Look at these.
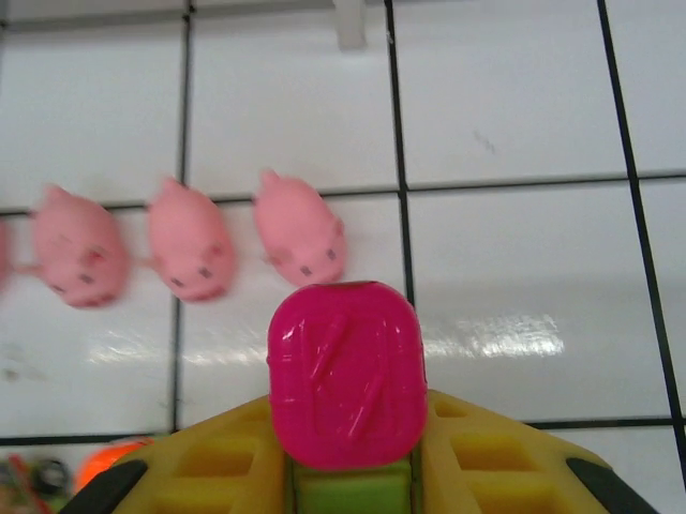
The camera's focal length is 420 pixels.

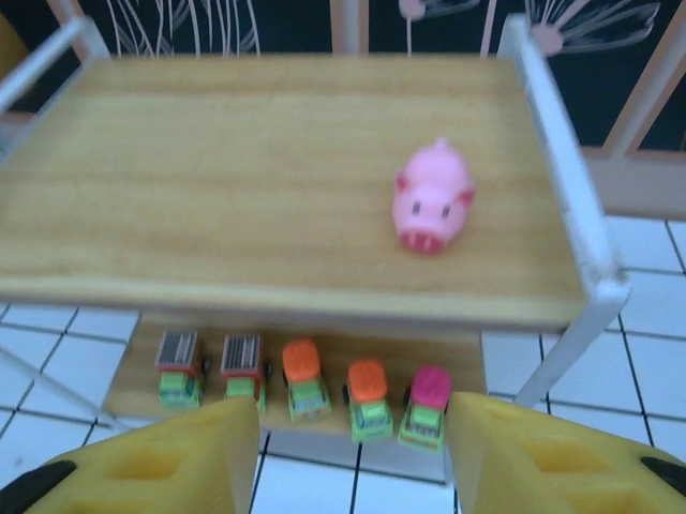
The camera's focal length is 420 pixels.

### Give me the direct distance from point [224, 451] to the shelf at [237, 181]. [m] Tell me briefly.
About 0.161 metres apart.

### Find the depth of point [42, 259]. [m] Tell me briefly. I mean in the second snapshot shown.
Around 0.186 metres.

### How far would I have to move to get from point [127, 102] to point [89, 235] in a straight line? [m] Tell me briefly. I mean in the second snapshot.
Best guess: 0.110 metres.

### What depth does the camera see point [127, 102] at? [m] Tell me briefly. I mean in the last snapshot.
About 0.260 metres.

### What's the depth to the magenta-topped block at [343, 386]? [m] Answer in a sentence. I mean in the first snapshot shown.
I'd say 0.064 metres.

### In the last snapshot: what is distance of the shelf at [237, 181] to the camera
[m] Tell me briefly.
0.212 metres from the camera.

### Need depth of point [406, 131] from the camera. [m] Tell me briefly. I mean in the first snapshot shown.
0.192 metres from the camera.

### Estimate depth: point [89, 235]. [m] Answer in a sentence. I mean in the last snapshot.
I'd say 0.194 metres.

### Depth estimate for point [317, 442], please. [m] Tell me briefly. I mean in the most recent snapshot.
Looks like 0.452 metres.

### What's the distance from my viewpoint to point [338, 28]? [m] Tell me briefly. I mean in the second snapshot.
Looks like 0.483 metres.

